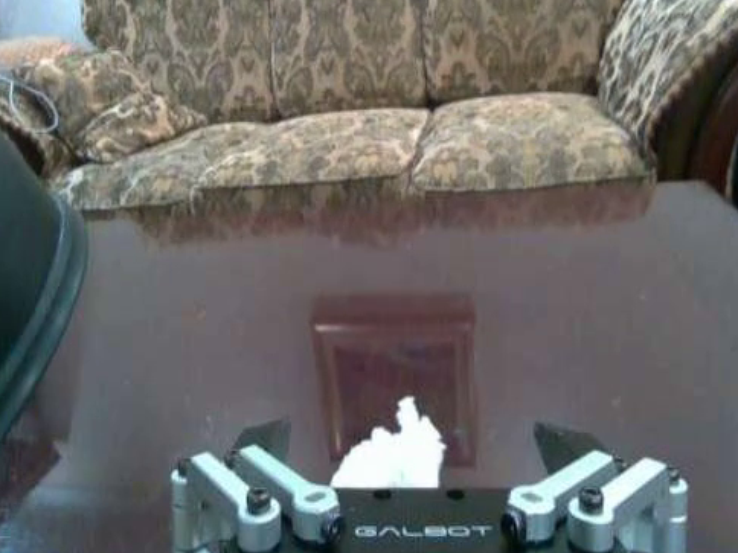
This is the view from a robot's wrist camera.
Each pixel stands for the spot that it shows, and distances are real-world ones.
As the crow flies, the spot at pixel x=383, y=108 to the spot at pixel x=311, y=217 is 943 mm.
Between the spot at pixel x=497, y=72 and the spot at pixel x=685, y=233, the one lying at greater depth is the spot at pixel x=497, y=72.
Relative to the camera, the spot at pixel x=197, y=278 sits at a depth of 678 mm.
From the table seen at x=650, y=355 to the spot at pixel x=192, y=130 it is 1645 mm.
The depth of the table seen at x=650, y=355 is 429 mm.
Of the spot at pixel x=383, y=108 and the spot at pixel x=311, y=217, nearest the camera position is the spot at pixel x=311, y=217.
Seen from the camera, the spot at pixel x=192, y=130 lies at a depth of 1755 mm.
